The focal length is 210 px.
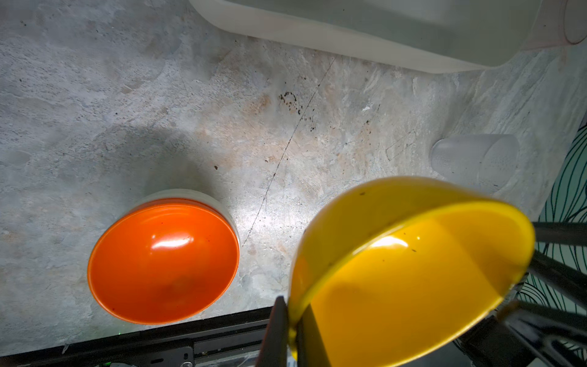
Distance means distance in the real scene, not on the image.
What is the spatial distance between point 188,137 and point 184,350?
271 millimetres

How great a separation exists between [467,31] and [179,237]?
0.422 m

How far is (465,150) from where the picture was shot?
27.0 cm

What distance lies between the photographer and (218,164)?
0.239 meters

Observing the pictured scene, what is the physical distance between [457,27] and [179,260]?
0.432 metres

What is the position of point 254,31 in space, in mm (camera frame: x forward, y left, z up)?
(186, 31, 132)

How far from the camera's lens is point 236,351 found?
1.064 feet

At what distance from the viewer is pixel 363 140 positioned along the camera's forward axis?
28.6 cm

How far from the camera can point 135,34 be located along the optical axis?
18.6 centimetres

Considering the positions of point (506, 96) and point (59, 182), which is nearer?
point (59, 182)

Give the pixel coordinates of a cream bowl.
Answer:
(196,193)

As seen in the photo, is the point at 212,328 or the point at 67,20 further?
the point at 212,328

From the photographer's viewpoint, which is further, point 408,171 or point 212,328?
point 408,171

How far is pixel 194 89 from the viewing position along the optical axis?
0.211 m

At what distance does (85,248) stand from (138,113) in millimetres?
150

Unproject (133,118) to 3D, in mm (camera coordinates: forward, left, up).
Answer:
(203, 153, 65)

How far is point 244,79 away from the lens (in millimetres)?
222

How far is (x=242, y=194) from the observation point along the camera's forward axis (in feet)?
0.846
